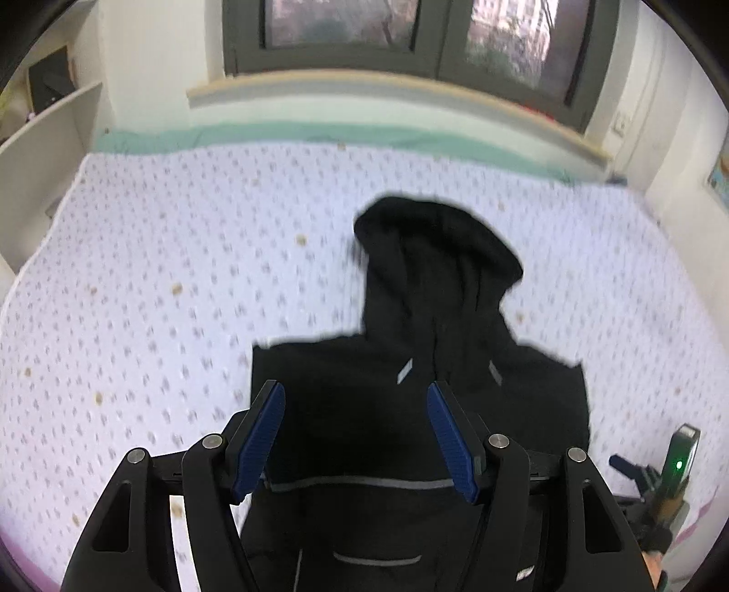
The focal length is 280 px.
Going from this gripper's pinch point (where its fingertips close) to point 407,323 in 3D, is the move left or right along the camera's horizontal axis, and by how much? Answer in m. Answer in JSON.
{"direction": "right", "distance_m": 0.059}

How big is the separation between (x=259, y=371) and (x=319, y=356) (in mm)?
74

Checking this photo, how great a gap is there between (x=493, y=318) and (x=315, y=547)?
1.207 ft

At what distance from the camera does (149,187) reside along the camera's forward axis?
46.6cm

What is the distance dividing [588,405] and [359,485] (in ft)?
1.187

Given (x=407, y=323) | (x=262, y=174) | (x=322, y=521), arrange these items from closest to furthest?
(x=322, y=521)
(x=407, y=323)
(x=262, y=174)

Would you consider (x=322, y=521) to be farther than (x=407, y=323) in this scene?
No

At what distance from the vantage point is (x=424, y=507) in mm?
239

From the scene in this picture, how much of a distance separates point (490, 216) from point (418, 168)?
0.644ft

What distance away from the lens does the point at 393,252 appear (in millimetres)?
384

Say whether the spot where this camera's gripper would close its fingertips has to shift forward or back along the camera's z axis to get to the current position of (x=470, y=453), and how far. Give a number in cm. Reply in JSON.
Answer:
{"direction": "back", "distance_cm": 6.2}

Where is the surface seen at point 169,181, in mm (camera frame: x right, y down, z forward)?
(-435, -293, 480)

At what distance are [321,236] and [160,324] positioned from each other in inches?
11.39

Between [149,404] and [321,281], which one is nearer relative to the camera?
[149,404]

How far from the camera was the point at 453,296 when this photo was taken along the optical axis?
0.383m

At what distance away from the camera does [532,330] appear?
0.406m

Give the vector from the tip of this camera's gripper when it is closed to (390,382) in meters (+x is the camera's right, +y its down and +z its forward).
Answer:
(0.035, 0.049, 0.181)

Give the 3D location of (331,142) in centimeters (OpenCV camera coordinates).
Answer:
(-7.1, -41.6, 60.7)

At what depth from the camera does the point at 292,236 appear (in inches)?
17.29

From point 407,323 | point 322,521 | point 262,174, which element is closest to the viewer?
point 322,521

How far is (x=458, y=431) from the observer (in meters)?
0.080

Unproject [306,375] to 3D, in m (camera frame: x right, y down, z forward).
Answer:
(-0.060, 0.073, 0.306)

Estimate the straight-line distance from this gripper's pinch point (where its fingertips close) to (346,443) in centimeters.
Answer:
17.6

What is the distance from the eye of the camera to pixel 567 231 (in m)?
0.543

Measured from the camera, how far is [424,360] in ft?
1.086

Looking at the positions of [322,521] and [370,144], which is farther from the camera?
[370,144]

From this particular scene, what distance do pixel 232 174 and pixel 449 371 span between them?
55.8 centimetres
